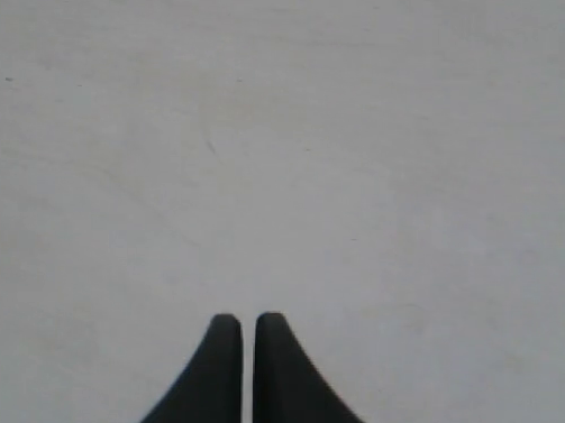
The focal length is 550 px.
If you measured from the camera, would the point at [207, 379] or the point at [327, 125] be closer?
A. the point at [327, 125]
B. the point at [207, 379]
B.
From the point at [481, 129], how far is the point at [207, 379]?
A. 176 millimeters
B. 94 millimeters
A.
I want to know how far the point at [64, 49] is from the camera.
A. 76 millimeters
B. 433 millimeters
C. 136 millimeters
D. 243 millimeters
D.
I'm wondering how far the point at [64, 49] is from the point at [237, 247].
A. 249 millimeters
B. 117 millimeters
B.
What's the z-distance of the point at [237, 247] from the camera?
A. 153 millimeters
B. 249 millimeters
B.
